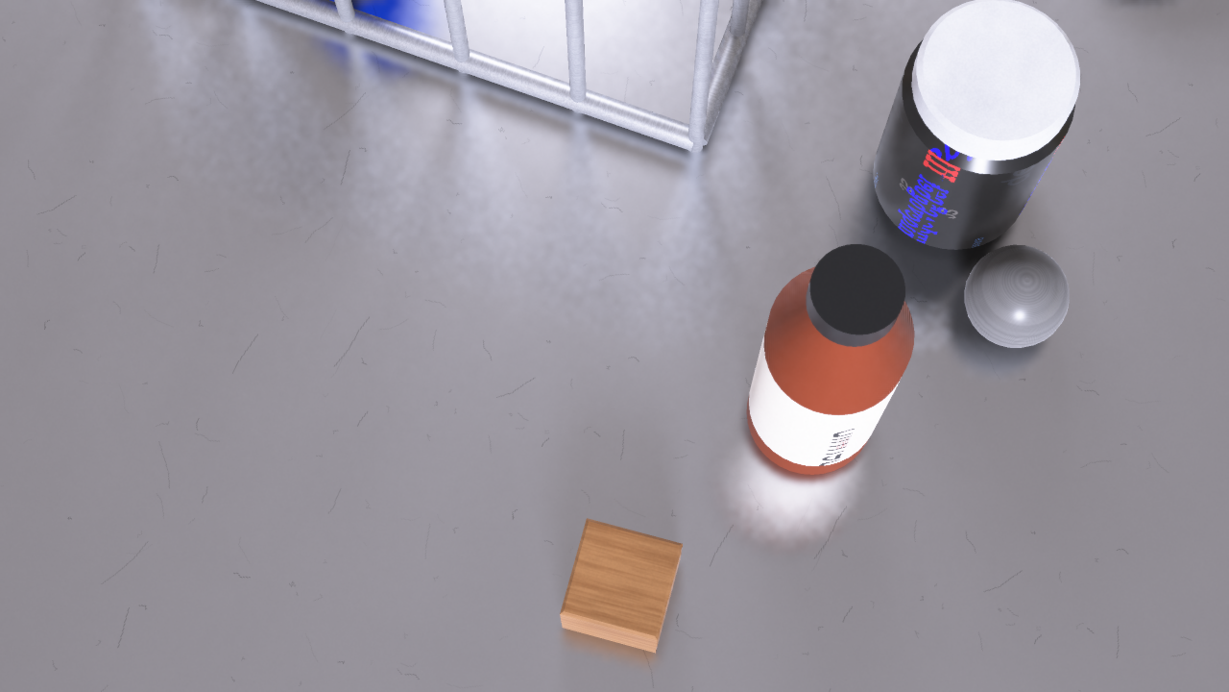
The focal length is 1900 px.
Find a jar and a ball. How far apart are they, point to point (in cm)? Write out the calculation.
Jar: pixel (975, 122), depth ≈ 66.2 cm
Ball: pixel (1017, 296), depth ≈ 71.5 cm
Offset across the image ≈ 6.4 cm
Depth offset = 71.5 − 66.2 = 5.3 cm
Distance = √(offset across the image² + depth offset²) = √(6.4² + 5.3²) = 8.3 cm
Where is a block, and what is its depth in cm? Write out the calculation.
Pixel: (620, 585)
Edge pixels: (606, 638), (635, 531)
Span in pixels = √((635 − 606)² + (638 − 531)²) = 111 px
True span ≈ 4.0 cm
Depth = focal length × true span ÷ span in pixels = 1900 × 4.0 ÷ 111 = 68.5 cm
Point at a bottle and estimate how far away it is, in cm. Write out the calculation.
Pixel: (831, 360)
Edge pixels: (766, 326), (894, 390)
Span in pixels = √((894 − 766)² + (390 − 326)²) = 143 px
True span ≈ 4.8 cm
Depth = focal length × true span ÷ span in pixels = 1900 × 4.8 ÷ 143 = 63.8 cm
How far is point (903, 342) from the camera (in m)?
0.627
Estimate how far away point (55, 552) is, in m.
0.727
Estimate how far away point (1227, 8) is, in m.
0.791
